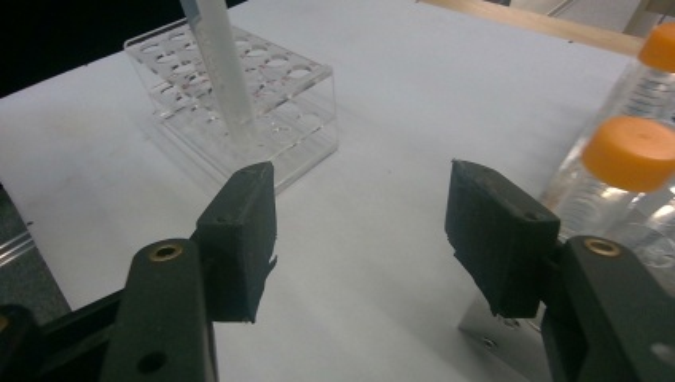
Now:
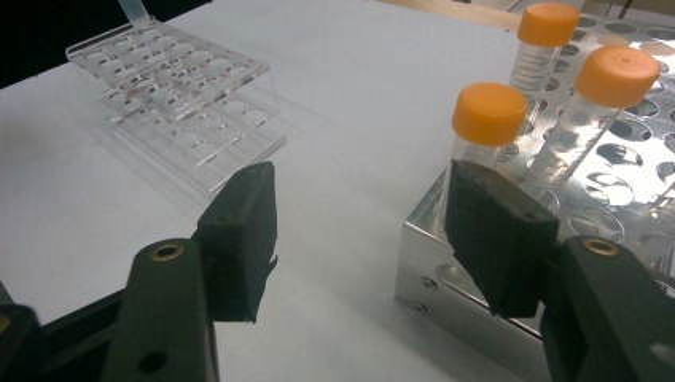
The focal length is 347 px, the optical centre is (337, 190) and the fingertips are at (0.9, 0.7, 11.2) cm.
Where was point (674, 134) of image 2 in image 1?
out of view
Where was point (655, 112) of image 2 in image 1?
out of view
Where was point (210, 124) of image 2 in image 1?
[264, 127]
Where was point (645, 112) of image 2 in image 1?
out of view
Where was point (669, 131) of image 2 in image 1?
out of view
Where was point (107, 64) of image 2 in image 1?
[164, 59]
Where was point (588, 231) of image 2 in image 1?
out of view
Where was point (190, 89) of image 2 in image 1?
[248, 91]
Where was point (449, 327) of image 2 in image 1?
[519, 366]
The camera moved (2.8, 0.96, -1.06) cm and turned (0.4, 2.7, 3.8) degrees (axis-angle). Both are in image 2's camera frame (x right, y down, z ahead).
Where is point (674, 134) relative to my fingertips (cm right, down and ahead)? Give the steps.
Same point in image 1: out of view, so can't triangulate
Estimated depth: about 16.6 cm
Right of the camera = (x - centre x) * depth / focal length = (674 - 337) * 16.6 / 347 = 16.1 cm
Down from the camera = (y - centre y) * depth / focal length = (134 - 190) * 16.6 / 347 = -2.7 cm
From the fingertips = (right, down, depth) - fingertips = (16.1, -2.7, 16.6) - (0.9, 0.7, 11.2) = (15.2, -3.4, 5.4) cm
Would the fingertips close on that exact spot? no
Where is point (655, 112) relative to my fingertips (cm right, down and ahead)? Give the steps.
Same point in image 1: out of view, so can't triangulate
Estimated depth: about 17.7 cm
Right of the camera: about 16.4 cm
Down from the camera: about -4.0 cm
From the fingertips = (right, down, depth) - fingertips = (16.4, -4.0, 17.7) - (0.9, 0.7, 11.2) = (15.5, -4.7, 6.5) cm
Would the fingertips close on that exact spot? no
